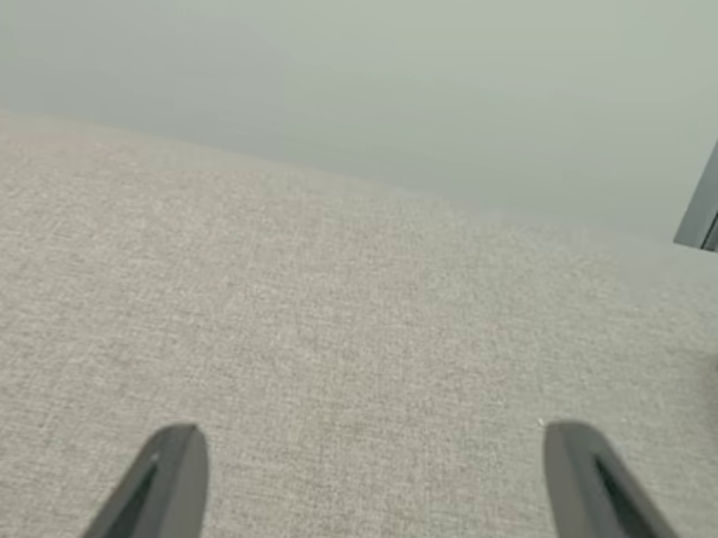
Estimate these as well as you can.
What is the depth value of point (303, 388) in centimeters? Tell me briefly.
28.9 cm from the camera.
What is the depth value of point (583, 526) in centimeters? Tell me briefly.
8.6 cm from the camera.
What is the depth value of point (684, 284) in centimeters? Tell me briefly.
44.1 cm from the camera.
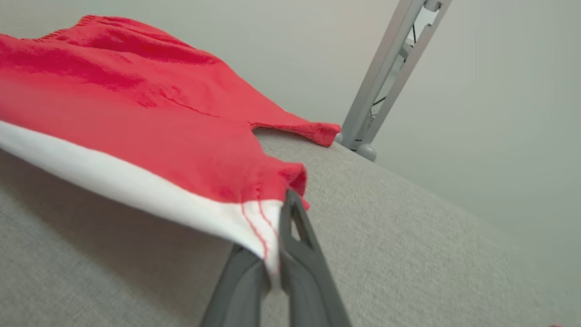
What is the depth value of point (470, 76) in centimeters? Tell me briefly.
53.4 cm from the camera.
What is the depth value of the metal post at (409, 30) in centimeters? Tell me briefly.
54.4 cm from the camera.
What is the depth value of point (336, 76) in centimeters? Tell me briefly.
62.4 cm from the camera.
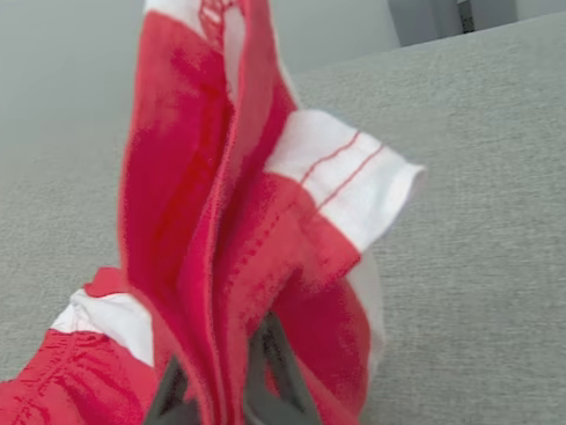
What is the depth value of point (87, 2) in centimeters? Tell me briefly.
67.6 cm from the camera.
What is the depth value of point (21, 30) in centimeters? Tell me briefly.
71.8 cm from the camera.
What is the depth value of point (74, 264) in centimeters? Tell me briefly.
33.2 cm from the camera.
